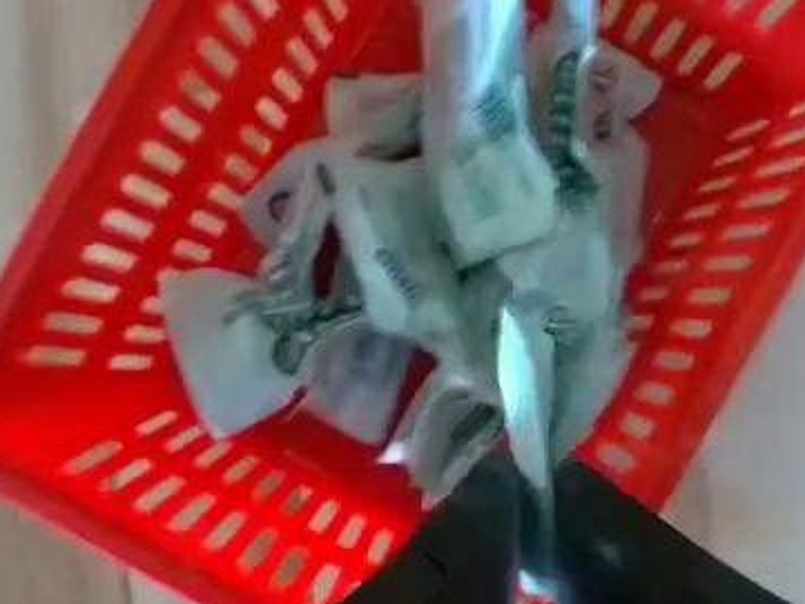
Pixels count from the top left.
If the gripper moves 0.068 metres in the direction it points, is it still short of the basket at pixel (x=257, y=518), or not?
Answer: no
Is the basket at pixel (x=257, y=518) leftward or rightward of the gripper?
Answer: left
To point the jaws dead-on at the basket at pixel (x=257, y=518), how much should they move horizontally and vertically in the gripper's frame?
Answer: left 0.053 metres, down 0.021 metres
